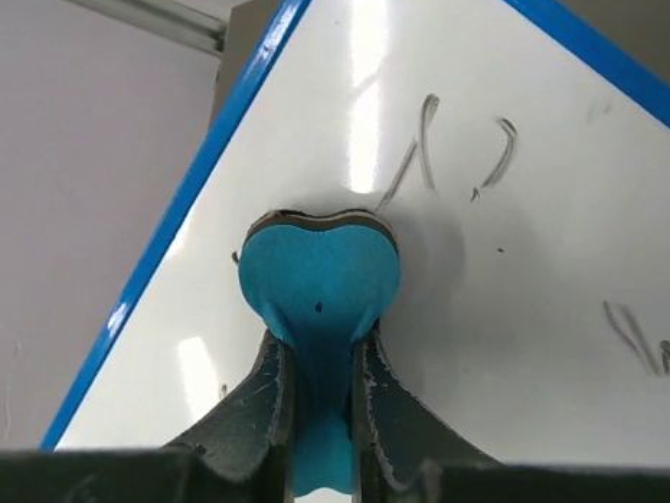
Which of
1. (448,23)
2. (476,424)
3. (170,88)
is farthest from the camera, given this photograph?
(170,88)

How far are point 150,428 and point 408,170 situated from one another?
122 mm

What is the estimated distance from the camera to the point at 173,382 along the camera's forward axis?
177mm

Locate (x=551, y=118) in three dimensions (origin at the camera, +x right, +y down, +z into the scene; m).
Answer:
(0.048, -0.029, 0.123)

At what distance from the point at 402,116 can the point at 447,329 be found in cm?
5.6

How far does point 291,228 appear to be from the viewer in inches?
5.08

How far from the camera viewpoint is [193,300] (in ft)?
0.541

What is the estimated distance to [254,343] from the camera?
0.164 metres

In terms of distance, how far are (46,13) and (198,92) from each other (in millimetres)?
151

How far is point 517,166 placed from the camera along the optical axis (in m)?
0.128

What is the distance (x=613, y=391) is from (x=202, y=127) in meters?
0.537

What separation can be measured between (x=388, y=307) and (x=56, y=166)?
1.600 ft

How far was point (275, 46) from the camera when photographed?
0.443 ft

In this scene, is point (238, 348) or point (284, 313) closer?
point (284, 313)

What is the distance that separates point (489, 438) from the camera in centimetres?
15.4

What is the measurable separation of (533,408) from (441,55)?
0.302 ft

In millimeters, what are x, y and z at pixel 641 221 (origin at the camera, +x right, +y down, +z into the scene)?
(68, -7, 124)

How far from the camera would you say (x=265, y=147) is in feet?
0.471

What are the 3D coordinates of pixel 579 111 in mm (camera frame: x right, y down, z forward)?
(53, -30, 121)

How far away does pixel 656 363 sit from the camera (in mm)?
131

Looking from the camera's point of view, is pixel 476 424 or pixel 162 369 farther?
pixel 162 369

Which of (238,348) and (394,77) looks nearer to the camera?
(394,77)

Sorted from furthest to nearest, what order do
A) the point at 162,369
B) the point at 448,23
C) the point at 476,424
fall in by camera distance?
the point at 162,369 → the point at 476,424 → the point at 448,23
